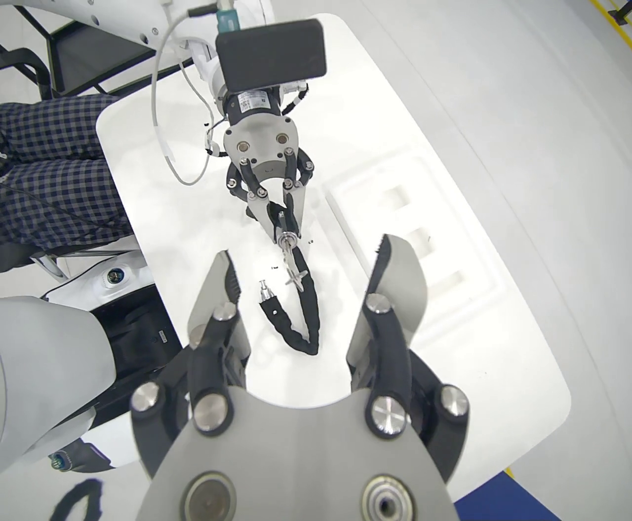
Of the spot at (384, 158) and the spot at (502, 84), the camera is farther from the spot at (502, 84).
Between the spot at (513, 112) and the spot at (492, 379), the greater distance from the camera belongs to the spot at (513, 112).
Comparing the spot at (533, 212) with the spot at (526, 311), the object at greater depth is the spot at (533, 212).
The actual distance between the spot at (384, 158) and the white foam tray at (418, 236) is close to 7 inches.
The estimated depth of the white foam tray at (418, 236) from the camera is 16 inches.
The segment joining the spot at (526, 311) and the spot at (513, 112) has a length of 53 inches.
